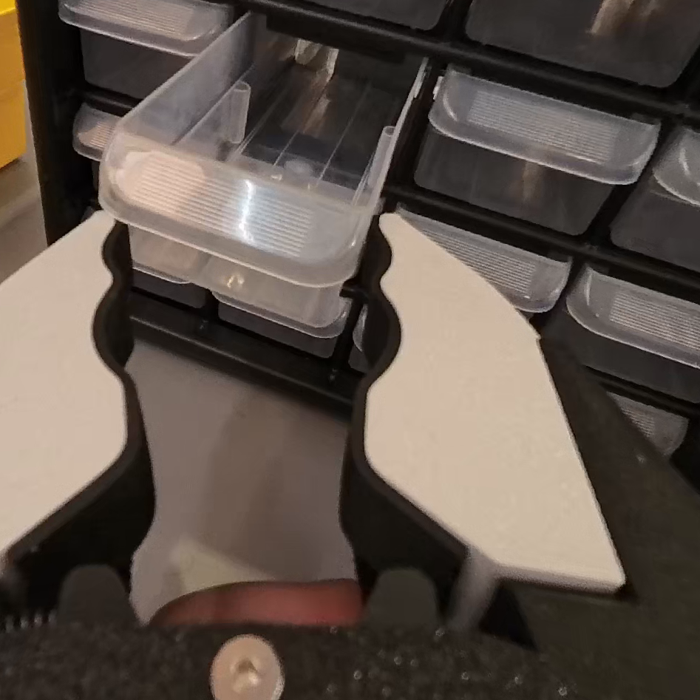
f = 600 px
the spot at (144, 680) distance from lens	51mm
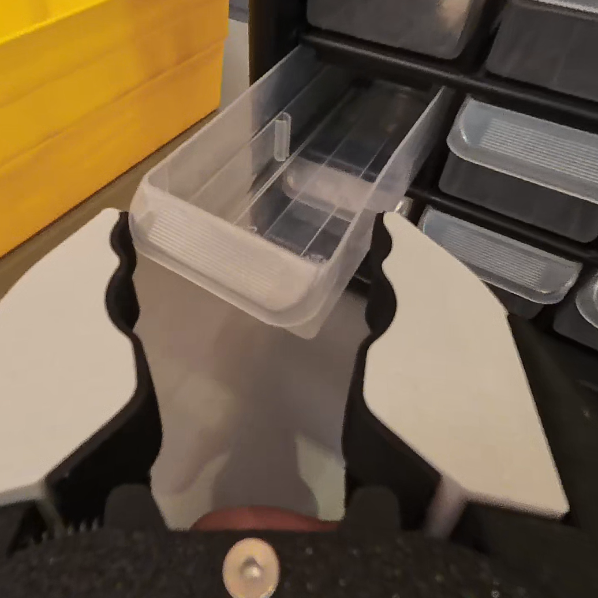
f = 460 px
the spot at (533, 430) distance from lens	74mm
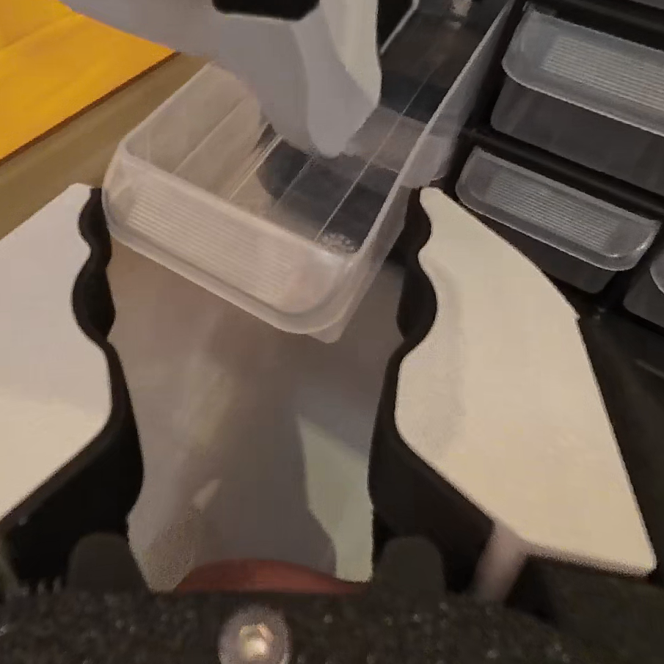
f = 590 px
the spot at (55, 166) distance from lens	238mm
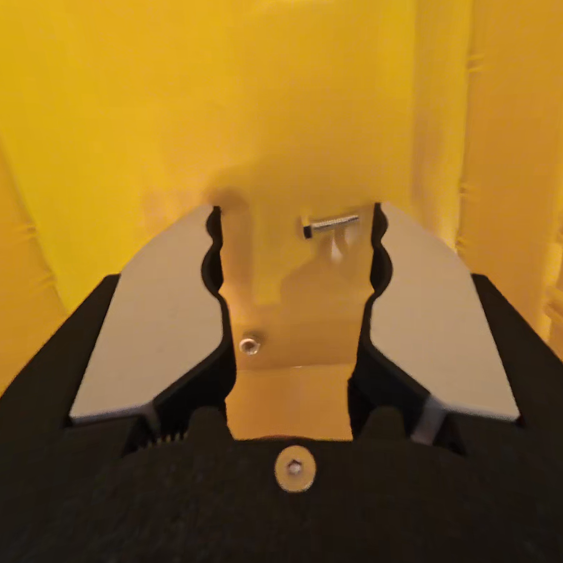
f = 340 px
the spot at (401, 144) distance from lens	125mm
